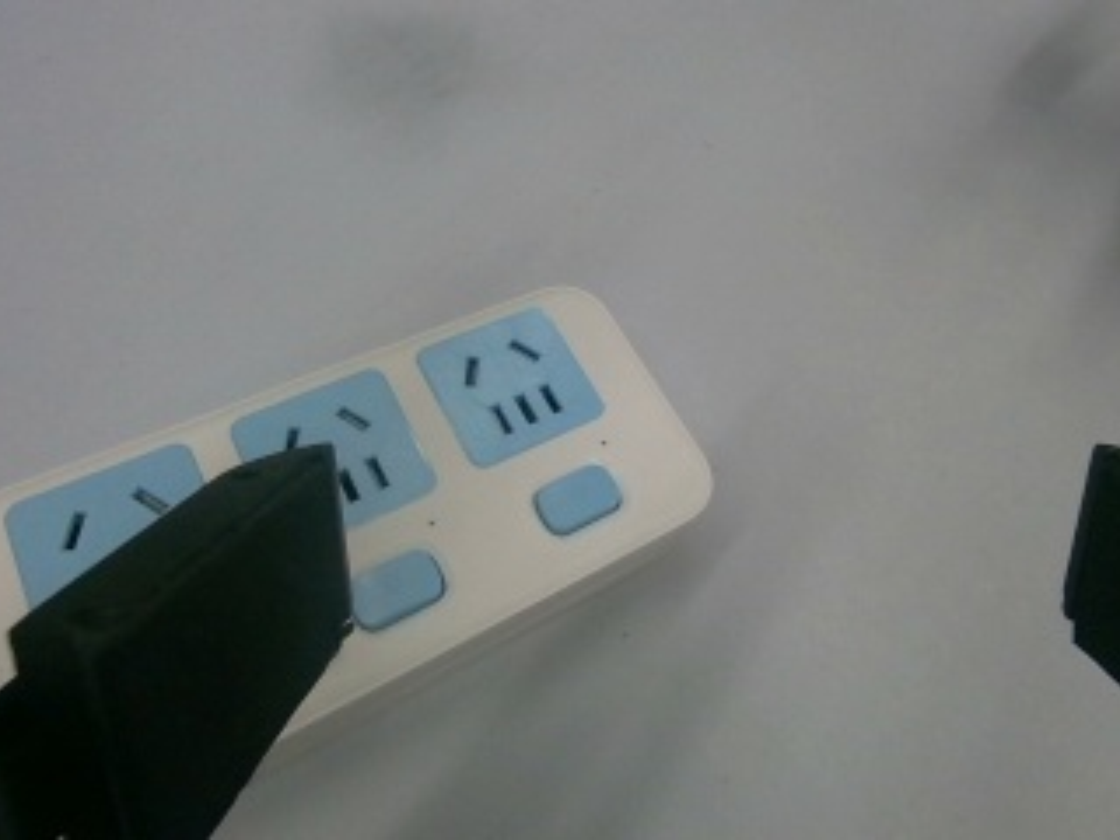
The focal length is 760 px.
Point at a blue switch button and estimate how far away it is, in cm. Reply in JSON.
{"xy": [579, 498], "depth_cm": 16.8}
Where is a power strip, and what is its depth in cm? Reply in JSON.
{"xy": [526, 477], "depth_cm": 16.9}
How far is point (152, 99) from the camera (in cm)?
24.0
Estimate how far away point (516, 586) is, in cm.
15.8
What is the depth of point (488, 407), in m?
0.175
